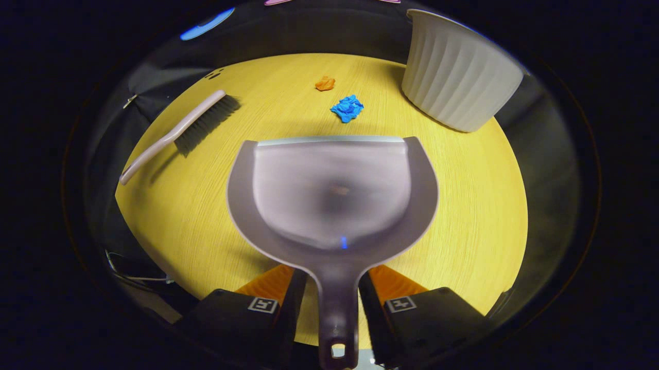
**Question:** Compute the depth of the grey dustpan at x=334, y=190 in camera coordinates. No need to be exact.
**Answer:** Roughly 17 cm.

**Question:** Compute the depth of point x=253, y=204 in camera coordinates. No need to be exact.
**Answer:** Roughly 16 cm.

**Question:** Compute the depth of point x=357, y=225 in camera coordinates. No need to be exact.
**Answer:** Roughly 16 cm.

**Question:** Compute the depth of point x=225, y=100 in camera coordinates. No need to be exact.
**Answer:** Roughly 21 cm.

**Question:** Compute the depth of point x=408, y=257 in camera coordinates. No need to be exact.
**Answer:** Roughly 15 cm.

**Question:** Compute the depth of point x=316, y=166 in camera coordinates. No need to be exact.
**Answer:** Roughly 18 cm.

